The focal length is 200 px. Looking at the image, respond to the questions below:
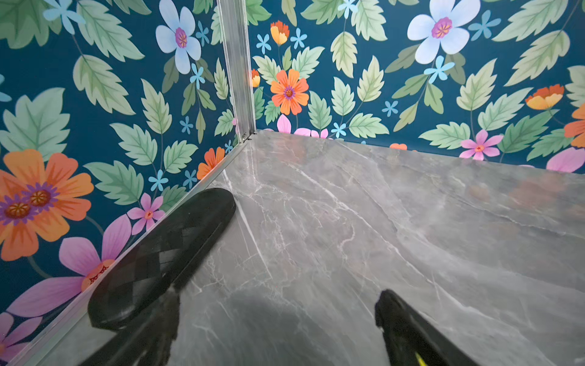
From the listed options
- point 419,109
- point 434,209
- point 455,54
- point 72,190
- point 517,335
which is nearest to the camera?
point 517,335

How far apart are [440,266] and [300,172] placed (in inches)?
8.47

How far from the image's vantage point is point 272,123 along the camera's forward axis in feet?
1.620

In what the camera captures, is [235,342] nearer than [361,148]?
Yes

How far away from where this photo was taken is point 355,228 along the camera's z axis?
25.3 cm

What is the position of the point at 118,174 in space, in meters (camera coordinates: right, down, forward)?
(-0.203, -0.011, 0.253)

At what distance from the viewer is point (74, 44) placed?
0.645 feet

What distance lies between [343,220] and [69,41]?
0.335 m

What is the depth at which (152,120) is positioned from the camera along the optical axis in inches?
11.16

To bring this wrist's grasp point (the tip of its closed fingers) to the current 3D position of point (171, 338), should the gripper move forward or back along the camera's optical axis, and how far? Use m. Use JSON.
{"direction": "back", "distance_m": 0.020}

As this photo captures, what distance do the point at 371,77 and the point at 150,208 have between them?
1.385ft

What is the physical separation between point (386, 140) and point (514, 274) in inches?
10.88

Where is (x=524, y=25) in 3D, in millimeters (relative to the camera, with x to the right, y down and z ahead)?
(328, -200, 277)

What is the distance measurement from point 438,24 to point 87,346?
0.545 metres

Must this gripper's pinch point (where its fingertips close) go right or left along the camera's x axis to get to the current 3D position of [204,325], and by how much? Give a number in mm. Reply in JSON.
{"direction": "left", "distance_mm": 67}

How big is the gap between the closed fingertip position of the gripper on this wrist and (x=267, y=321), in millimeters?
103

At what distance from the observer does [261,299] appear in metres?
0.192

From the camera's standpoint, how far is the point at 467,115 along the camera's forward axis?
0.349 meters

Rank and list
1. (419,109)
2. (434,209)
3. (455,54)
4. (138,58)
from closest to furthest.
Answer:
(138,58) → (434,209) → (455,54) → (419,109)

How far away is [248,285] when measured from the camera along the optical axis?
20.1 centimetres

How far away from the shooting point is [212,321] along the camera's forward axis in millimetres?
179

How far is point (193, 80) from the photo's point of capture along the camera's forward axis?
1.093ft

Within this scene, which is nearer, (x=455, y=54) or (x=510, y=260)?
(x=510, y=260)

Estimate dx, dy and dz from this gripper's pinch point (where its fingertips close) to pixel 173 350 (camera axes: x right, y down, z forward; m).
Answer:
(-0.043, 0.011, -0.014)

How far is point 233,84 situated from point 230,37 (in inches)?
3.00

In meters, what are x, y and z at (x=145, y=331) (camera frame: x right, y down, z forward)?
(-0.046, 0.046, 0.068)

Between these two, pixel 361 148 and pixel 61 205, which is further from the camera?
pixel 361 148
